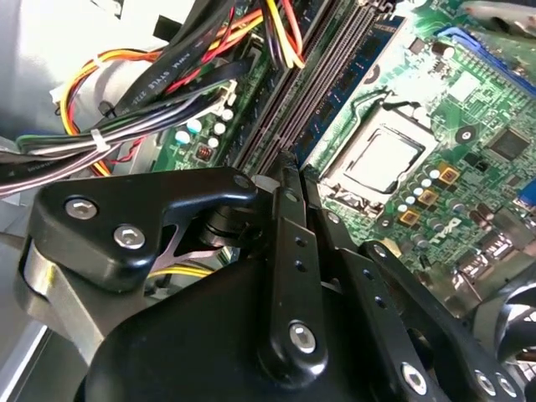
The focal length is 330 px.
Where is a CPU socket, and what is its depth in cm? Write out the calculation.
Position in the image: (381, 160)
Edge pixels: (343, 194), (412, 119)
Span in pixels = √((412 − 343)² + (194 − 119)²) = 102 px
True span ≈ 5.9 cm
Distance from the camera = focal length × true span ÷ span in pixels = 330 × 5.9 ÷ 102 = 19.1 cm
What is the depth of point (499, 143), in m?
0.20
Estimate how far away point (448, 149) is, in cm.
20.1
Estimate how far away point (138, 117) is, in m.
0.12
